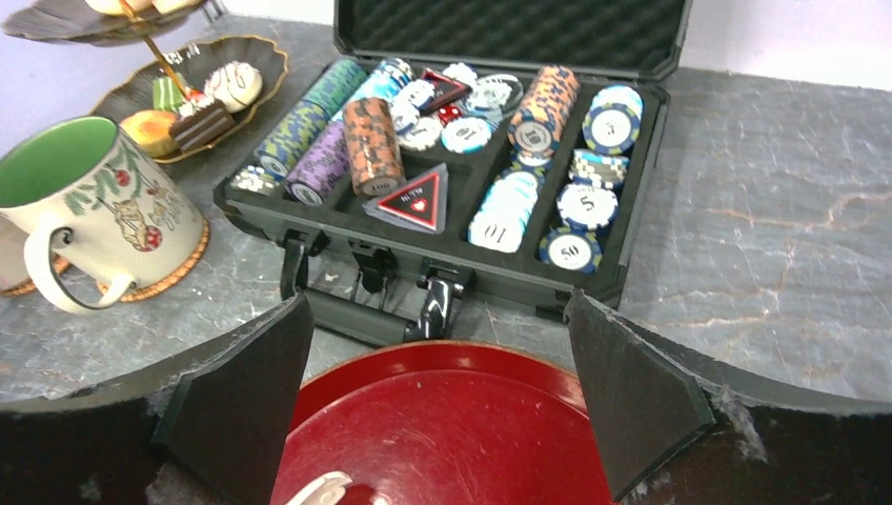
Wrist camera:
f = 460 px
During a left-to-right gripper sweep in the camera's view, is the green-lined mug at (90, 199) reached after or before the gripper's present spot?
before
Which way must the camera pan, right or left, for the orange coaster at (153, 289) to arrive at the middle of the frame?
left
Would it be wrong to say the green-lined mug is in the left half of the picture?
no
